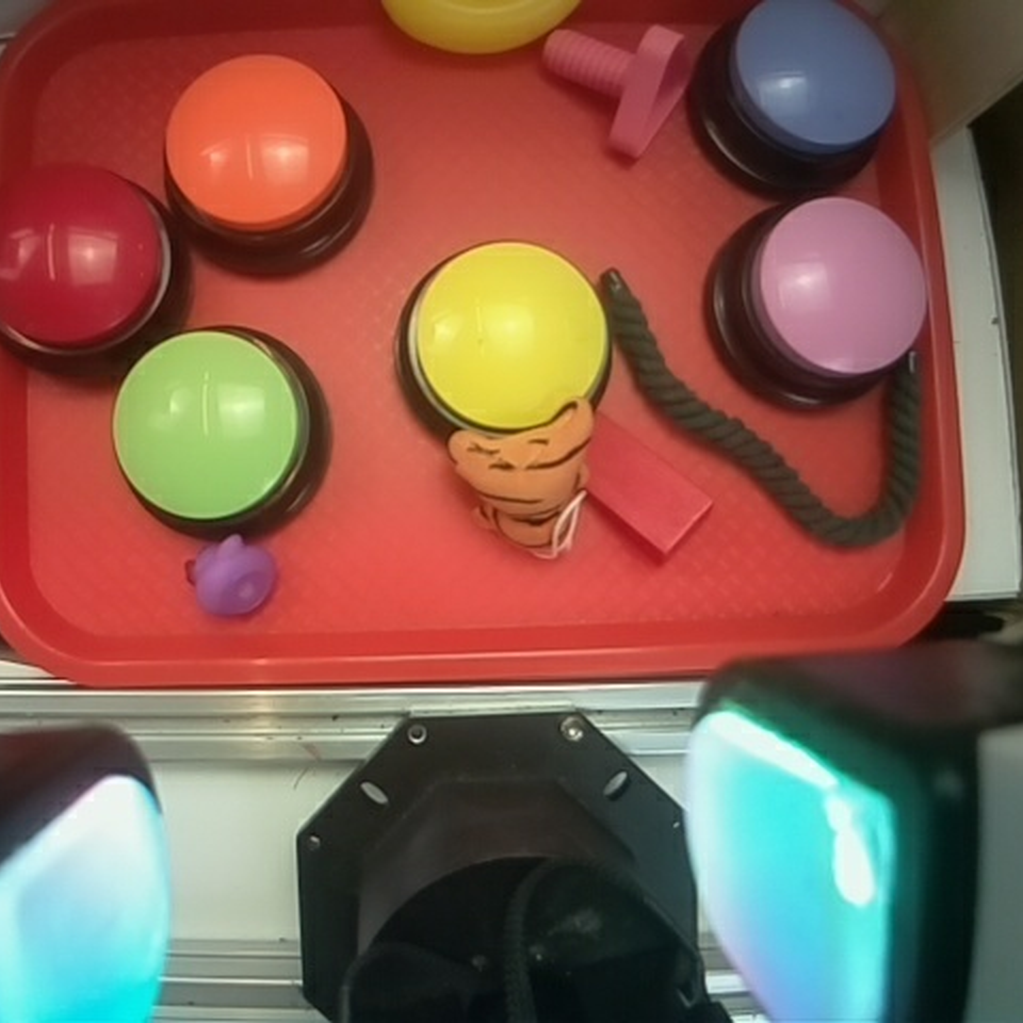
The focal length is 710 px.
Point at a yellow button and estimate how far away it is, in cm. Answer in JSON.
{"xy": [512, 333], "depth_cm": 25.4}
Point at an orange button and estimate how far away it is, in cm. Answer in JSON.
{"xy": [256, 145], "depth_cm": 25.5}
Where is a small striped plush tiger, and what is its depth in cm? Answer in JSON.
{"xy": [525, 474], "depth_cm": 23.9}
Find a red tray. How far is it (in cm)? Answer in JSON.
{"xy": [427, 629], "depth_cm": 28.8}
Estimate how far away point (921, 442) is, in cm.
28.0
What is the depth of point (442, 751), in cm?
26.1
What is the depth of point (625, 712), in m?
0.275
